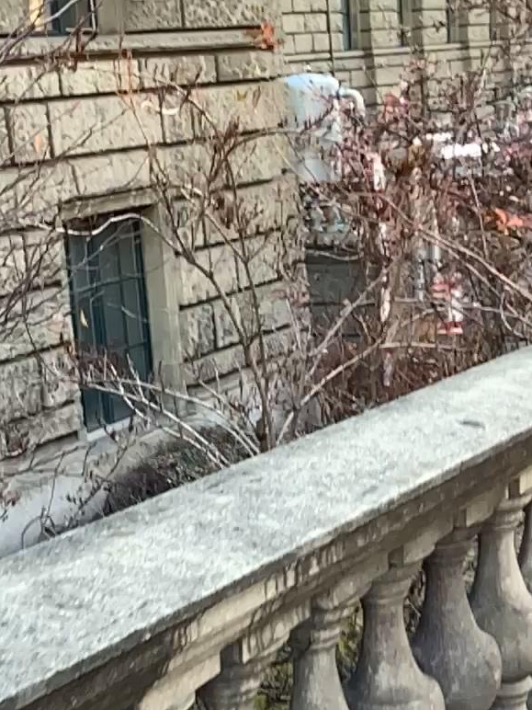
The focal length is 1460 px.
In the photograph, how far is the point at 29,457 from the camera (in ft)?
8.69

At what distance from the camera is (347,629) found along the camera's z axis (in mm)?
2426

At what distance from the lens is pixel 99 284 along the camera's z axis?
4.55m

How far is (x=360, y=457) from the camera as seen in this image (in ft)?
7.90

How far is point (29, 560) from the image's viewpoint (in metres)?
1.94

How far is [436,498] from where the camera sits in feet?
8.16
